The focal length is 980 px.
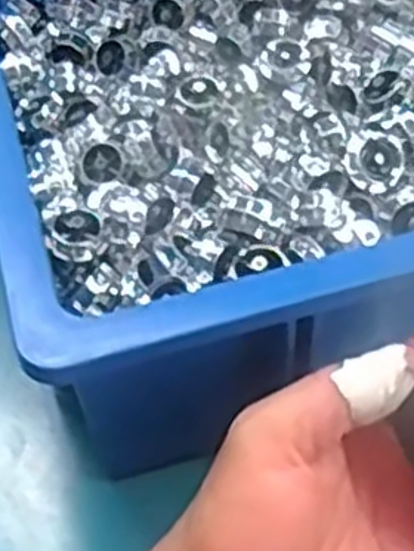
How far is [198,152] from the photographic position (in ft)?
1.548

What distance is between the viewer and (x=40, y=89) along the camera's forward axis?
1.610 ft

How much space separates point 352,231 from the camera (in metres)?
0.358

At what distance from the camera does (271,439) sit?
321 mm

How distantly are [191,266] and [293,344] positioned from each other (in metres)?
0.052

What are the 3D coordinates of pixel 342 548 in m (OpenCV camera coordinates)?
(0.045, 0.089, 0.341)

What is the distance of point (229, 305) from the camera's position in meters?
0.340

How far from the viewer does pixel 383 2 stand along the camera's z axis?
50.0cm

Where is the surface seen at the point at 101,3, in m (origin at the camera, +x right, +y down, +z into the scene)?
(-0.058, -0.149, 0.527)

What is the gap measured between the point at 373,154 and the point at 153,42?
0.159 metres

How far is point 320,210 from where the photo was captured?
1.256 feet

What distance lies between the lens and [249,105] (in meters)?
0.495

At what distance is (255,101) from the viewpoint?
1.623ft

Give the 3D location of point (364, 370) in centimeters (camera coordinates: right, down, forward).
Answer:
(5.0, 3.0, 31.9)
